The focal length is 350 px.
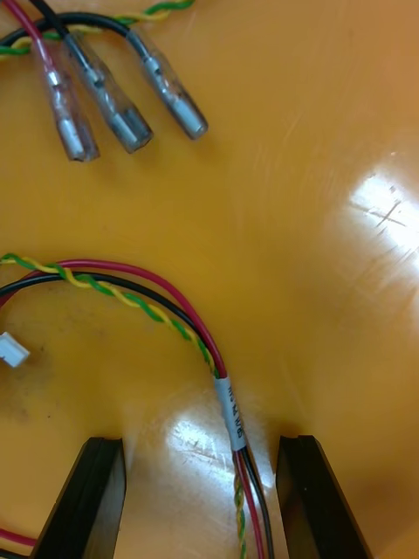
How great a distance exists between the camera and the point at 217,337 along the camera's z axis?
0.292 feet

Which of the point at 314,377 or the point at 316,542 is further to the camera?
the point at 314,377

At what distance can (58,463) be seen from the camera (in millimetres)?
99

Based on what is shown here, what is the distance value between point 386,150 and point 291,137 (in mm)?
22

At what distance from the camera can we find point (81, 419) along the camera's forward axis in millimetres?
95

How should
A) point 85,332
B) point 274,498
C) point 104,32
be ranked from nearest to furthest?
point 104,32
point 85,332
point 274,498

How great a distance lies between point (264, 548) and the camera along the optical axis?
0.370ft

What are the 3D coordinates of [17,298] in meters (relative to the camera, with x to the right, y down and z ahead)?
(-0.045, 0.005, 0.083)

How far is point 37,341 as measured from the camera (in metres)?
0.09

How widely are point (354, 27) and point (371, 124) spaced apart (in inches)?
0.75

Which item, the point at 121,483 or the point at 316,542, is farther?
the point at 121,483

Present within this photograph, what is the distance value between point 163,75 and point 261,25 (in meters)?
0.02

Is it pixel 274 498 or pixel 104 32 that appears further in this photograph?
pixel 274 498

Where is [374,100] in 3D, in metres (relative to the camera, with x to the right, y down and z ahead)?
(0.037, -0.039, 0.073)

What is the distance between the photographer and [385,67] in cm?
7.2

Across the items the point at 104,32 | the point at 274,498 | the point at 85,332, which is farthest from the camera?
the point at 274,498

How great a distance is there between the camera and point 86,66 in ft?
0.22

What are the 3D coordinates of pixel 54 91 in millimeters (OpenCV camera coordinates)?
(-28, -36, 65)

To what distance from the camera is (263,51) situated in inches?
2.74

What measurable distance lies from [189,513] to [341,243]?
94 mm

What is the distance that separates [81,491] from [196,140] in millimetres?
84

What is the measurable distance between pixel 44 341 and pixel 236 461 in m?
0.06

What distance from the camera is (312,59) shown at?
71 millimetres
